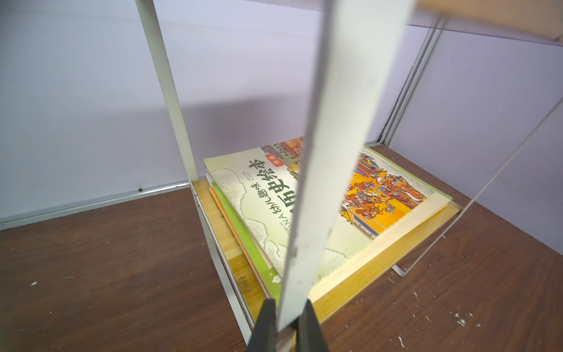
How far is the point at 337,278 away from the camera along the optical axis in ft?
0.507

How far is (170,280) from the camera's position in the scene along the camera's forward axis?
1.022 feet

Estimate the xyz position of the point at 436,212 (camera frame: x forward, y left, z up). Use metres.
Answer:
(0.213, -0.168, -0.029)

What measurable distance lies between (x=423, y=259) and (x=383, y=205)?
0.270 meters

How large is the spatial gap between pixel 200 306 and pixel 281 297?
0.944 ft

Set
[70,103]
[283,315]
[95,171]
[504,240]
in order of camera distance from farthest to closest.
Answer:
[504,240]
[95,171]
[70,103]
[283,315]

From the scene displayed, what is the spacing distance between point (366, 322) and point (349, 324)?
2.9 cm

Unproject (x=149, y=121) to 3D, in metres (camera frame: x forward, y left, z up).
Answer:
(0.391, 0.261, 0.116)

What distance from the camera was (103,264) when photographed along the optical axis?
1.056 feet

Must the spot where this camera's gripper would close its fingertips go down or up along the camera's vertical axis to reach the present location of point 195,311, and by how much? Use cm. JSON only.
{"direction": "down", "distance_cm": 12.1}

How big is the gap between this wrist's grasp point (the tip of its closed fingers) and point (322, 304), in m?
0.069

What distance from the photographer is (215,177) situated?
239 millimetres

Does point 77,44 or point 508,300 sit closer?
point 77,44

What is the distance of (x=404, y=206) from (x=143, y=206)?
473 millimetres

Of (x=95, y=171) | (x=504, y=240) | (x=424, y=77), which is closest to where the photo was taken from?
(x=95, y=171)

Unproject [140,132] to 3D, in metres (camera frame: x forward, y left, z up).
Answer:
(0.395, 0.282, 0.096)

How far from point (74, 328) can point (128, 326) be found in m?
0.066

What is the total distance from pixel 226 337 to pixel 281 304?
0.866 ft

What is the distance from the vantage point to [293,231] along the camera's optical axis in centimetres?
5.0

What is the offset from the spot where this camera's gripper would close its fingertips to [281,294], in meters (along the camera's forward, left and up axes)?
(-0.032, 0.000, 0.017)

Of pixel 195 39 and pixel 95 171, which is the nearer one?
pixel 195 39

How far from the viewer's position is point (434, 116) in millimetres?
628

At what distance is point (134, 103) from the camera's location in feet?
1.194

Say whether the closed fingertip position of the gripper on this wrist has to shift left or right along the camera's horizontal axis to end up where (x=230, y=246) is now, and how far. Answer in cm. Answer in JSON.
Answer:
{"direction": "left", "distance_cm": 4.9}

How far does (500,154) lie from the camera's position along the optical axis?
1.677 ft

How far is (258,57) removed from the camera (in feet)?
1.369

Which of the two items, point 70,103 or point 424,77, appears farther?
point 424,77
